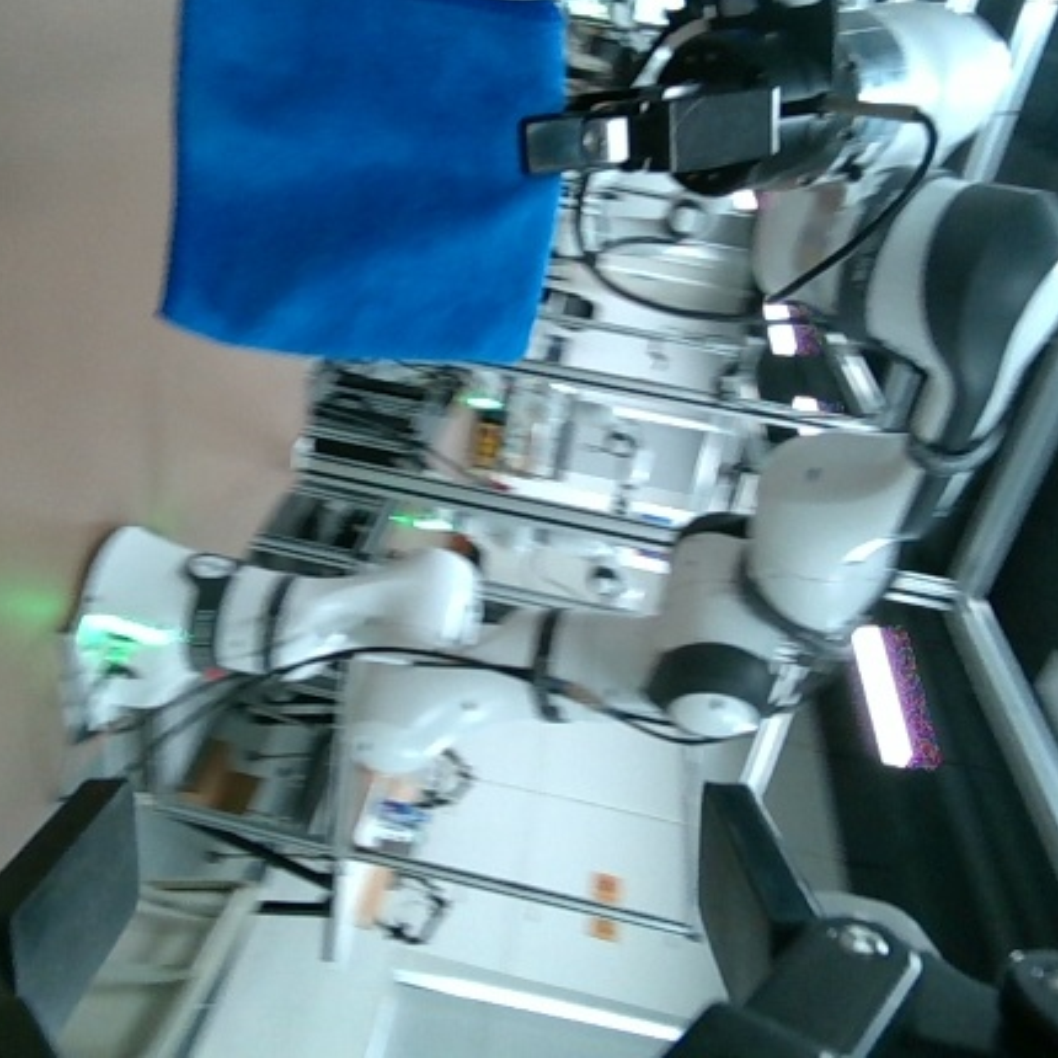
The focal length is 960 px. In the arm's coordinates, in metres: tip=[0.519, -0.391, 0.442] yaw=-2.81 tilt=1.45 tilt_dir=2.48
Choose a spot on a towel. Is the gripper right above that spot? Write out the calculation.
Towel: at (362, 153)
Where the gripper would land: left of the image
Offset right in the image ≈ 0.292 m
Offset up in the image ≈ -0.128 m
Image right, in the arm's axes = (cos(yaw), sin(yaw)) = (cos(-2.81), sin(-2.81)) = (-0.946, -0.326)
Image up, in the arm's axes = (-sin(yaw), cos(yaw)) = (0.326, -0.946)
Move = offset right × image right + offset up × image up = 0.292 × (-0.946, -0.326) + (-0.128) × (0.326, -0.946) = (-0.318, 0.026) m
Goal = tip + move = (0.519, -0.391) + (-0.318, 0.026) = (0.201, -0.365) m
Distance to move = √((-0.318)² + 0.026²) = 0.319 m
Lined up (within 0.02 m)? 0.319 ≥ 0.02, so no
